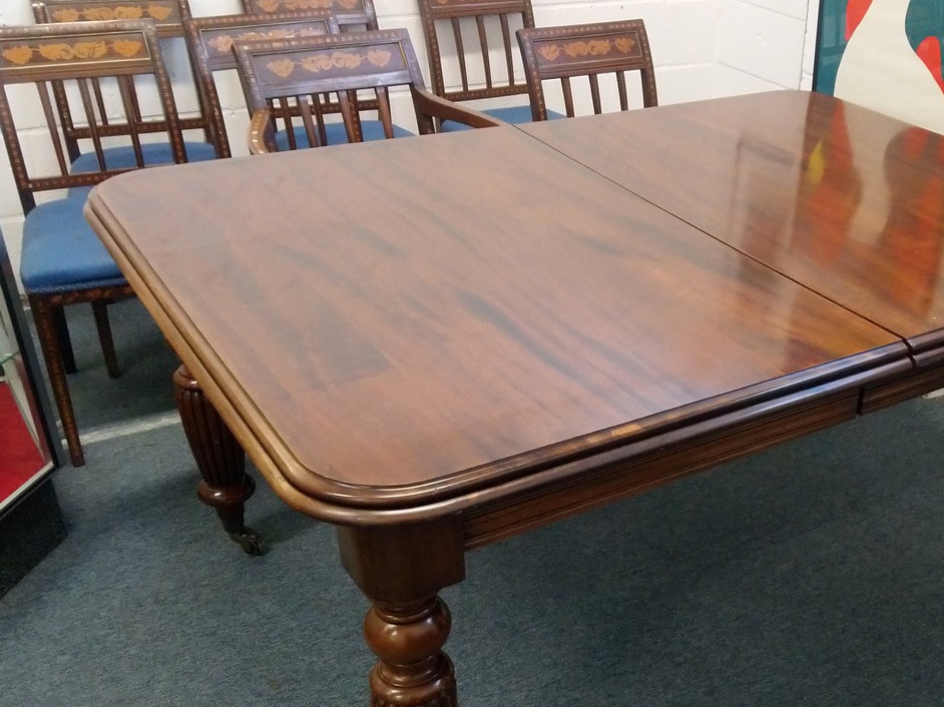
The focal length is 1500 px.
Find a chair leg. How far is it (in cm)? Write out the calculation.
Position in the image: (57, 373)
Opposite edges: (38, 298), (78, 467)
Size in the image = sqrt((78 - 38)**2 + (467 - 298)**2) = 174 px
Real size ~ 39.5 cm
Distance = focal length * real size / size in the image = 1500 * 39.5 / 174 = 340.5 cm
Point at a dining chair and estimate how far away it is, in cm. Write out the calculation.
Position in the image: (338, 91)
Opposite edges: (244, 86), (501, 122)
Size in the image = sqrt((501 - 244)**2 + (122 - 86)**2) = 260 px
Real size ~ 60.5 cm
Distance = focal length * real size / size in the image = 1500 * 60.5 / 260 = 349.0 cm
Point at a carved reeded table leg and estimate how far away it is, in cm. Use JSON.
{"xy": [413, 681], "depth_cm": 234.6}
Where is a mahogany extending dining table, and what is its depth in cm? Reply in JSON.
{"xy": [600, 332], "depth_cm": 242.1}
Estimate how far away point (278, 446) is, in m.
2.152
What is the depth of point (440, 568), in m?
2.234
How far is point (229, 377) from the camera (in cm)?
227.5
